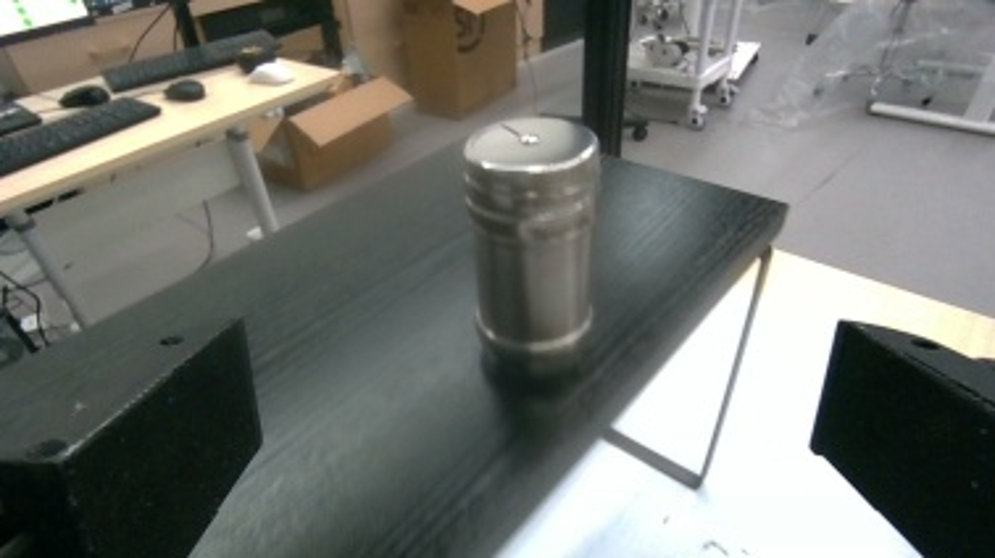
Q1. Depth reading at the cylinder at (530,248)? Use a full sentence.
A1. The range from the camera to the cylinder at (530,248) is 170 mm.

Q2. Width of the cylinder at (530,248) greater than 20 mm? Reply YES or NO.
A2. YES

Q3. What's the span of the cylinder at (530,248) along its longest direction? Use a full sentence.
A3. Taking its longest dimension, the cylinder at (530,248) measures about 83 mm.

